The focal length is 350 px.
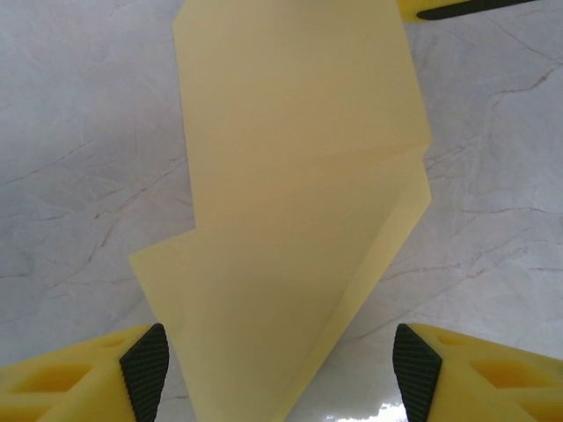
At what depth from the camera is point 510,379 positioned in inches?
2.70

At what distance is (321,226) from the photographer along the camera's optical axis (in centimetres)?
13.8

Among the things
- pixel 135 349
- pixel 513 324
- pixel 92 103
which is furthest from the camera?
pixel 92 103

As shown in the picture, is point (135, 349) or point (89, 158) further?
point (89, 158)

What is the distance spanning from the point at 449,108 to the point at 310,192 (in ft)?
0.230

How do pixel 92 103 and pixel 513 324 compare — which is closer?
pixel 513 324

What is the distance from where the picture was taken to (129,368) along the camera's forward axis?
0.072 meters

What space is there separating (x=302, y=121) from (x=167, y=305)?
0.093 m

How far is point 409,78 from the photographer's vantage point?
148 mm

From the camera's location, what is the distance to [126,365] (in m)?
0.070

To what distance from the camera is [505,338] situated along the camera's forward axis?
0.132m

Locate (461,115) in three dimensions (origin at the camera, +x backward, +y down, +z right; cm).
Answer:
(-14.5, -4.1, 7.8)

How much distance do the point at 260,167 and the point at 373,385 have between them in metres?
0.096

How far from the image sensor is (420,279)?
13.6 cm

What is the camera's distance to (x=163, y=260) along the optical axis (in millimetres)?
142

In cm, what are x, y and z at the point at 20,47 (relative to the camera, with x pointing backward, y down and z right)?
(-16.0, -7.7, -12.0)

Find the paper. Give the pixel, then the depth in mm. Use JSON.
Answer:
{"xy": [299, 193], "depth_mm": 141}

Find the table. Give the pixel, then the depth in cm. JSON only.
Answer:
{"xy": [70, 176], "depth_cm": 14.9}

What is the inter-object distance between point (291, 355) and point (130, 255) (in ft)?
0.252
